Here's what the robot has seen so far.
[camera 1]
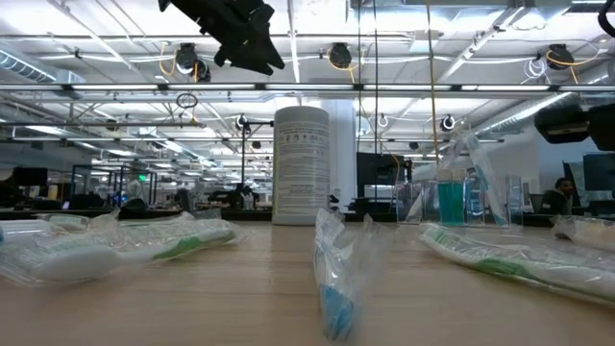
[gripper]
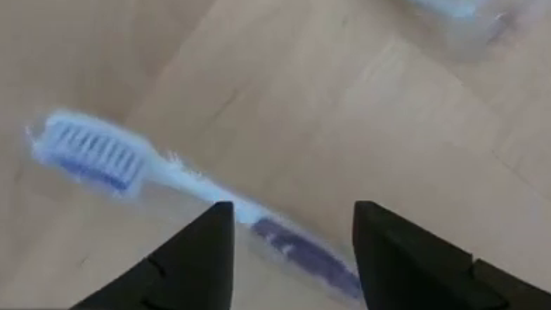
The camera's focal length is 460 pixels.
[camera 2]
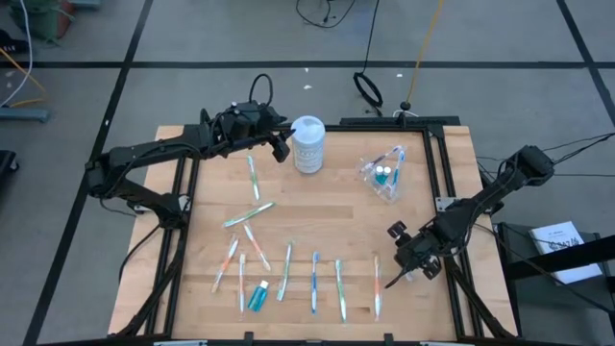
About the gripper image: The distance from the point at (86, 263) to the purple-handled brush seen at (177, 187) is 3.8 cm.
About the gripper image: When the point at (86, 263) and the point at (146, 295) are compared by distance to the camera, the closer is the point at (146, 295).
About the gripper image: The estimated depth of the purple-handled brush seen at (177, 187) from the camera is 13.8 cm.
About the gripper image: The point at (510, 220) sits 14.7 cm from the camera.
